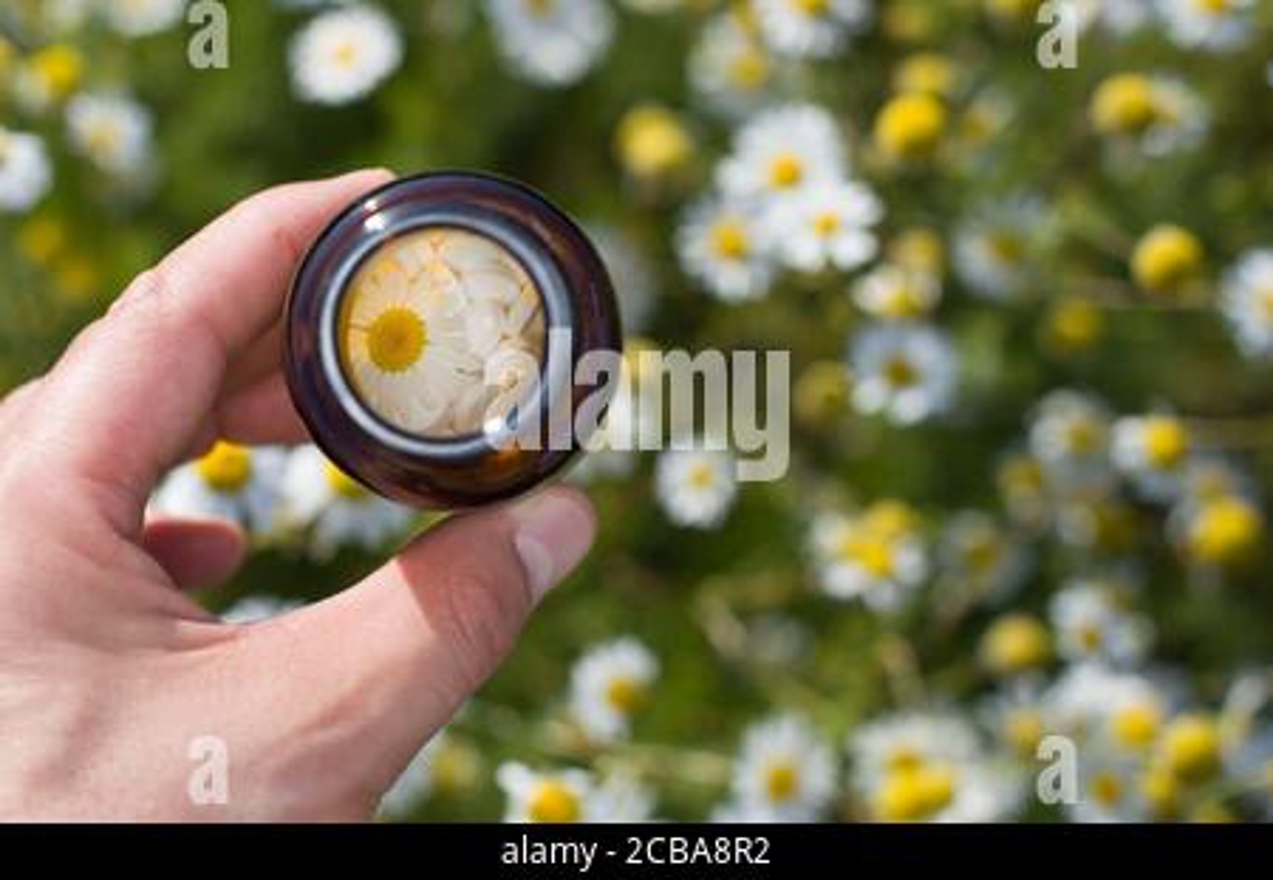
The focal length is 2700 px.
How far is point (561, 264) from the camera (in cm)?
36.5
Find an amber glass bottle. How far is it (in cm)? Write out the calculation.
Location: (451, 338)
Endpoints: (374, 488), (527, 188)
Span in the image = √((527 - 374)² + (488 - 188)²) = 337 px
True span ≈ 4.5 cm
Depth = focal length · true span / span in the image = 2700 · 4.5 / 337 = 36.1 cm
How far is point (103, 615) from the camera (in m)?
0.367
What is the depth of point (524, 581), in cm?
38.2
